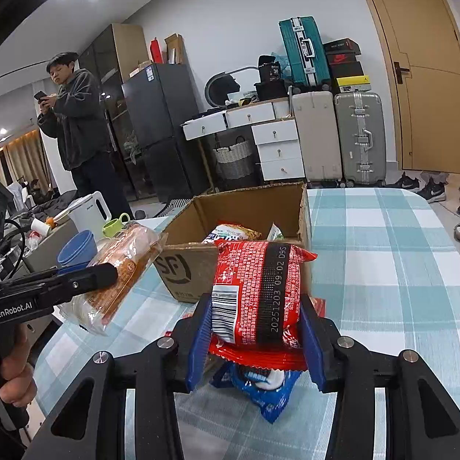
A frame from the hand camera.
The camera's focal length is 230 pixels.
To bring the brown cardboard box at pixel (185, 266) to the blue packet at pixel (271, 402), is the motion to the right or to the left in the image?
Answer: right
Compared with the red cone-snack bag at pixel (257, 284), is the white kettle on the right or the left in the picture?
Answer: left
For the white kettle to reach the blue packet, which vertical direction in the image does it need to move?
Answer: down
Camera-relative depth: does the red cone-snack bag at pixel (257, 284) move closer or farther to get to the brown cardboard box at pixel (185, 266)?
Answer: farther
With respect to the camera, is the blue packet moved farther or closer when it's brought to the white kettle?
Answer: farther
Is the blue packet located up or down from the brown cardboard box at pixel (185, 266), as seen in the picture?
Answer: down
